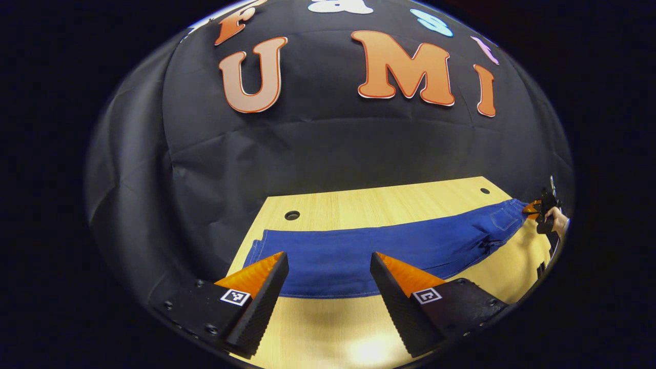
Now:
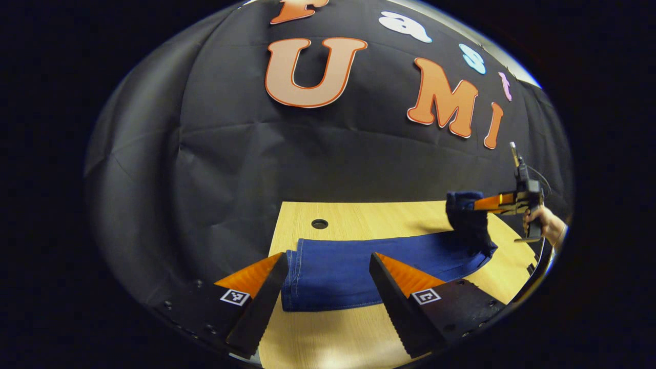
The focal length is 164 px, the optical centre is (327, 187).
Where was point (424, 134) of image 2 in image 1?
[389, 109]
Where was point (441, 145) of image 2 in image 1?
[417, 117]
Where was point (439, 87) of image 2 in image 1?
[392, 55]
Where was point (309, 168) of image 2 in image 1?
[279, 164]
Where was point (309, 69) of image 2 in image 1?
[251, 77]
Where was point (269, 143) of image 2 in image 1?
[242, 147]
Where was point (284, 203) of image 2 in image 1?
[268, 198]
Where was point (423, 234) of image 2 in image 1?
[401, 223]
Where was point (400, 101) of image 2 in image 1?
[347, 81]
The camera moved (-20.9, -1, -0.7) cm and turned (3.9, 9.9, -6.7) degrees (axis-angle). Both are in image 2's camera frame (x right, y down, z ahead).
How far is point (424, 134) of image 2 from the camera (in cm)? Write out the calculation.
In image 1: (389, 109)
Lens distortion: too large to triangulate
Depth by eye ~ 50.3 cm
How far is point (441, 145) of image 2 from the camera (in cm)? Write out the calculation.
In image 1: (417, 117)
Lens distortion: too large to triangulate
Depth by eye ~ 53.2 cm
